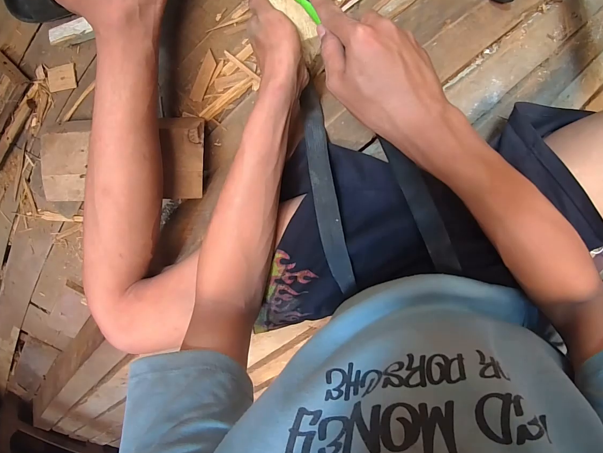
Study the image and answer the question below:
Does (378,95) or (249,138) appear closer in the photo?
(378,95)

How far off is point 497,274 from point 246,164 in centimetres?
26.7

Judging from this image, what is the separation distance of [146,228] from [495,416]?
1.191ft

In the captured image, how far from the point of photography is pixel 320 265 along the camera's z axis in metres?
0.352

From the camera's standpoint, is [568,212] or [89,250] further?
[89,250]

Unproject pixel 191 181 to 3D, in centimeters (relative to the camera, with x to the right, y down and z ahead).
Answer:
(-15.3, -6.1, 43.8)

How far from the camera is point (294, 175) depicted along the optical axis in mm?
387

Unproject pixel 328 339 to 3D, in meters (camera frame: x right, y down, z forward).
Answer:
(0.018, 0.080, 0.223)

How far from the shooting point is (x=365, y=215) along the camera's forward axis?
0.351 m

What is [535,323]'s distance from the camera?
0.279 meters

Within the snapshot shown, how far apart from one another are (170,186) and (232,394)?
30.1cm

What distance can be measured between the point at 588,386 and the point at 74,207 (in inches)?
26.83

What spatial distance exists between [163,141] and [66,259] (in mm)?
352

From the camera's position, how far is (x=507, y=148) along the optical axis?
11.74 inches

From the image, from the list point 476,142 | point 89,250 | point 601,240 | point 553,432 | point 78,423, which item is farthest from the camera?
point 78,423

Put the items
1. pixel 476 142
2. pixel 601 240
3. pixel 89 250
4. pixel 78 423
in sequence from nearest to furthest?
1. pixel 476 142
2. pixel 601 240
3. pixel 89 250
4. pixel 78 423

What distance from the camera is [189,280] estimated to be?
0.368 metres

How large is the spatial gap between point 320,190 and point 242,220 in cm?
8.9

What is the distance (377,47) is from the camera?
7.96 inches

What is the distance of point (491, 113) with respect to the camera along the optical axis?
411 mm

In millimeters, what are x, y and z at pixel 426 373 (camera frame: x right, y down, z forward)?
(72, 89, 172)

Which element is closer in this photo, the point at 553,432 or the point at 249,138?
the point at 553,432

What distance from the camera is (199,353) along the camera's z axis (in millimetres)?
251
